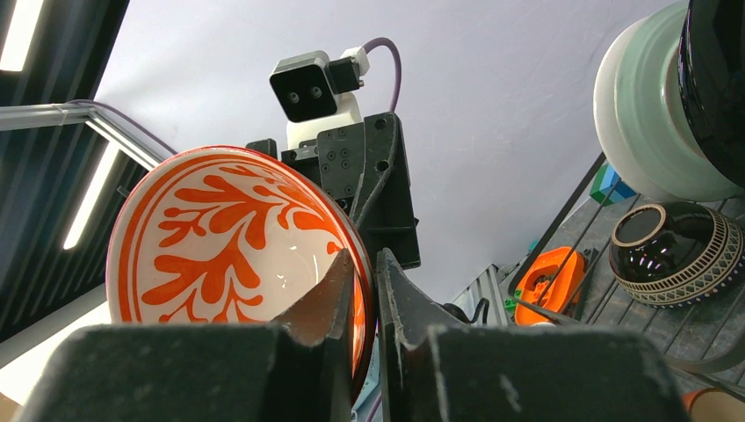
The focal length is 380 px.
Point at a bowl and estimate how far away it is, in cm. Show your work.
Pixel: (676, 242)
Endpoints: (672, 202), (681, 306)
Apparent size = sqrt((681 - 672)^2 + (306 - 202)^2) = 104 px
Real size: about 9.8 cm
Depth = focal length * real size / apparent size = 380 * 9.8 / 104 = 35.8 cm
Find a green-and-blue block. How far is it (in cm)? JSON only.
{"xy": [606, 178], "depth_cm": 57.9}
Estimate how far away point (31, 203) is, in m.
2.771
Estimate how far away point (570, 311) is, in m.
0.485
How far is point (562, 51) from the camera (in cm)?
64.7
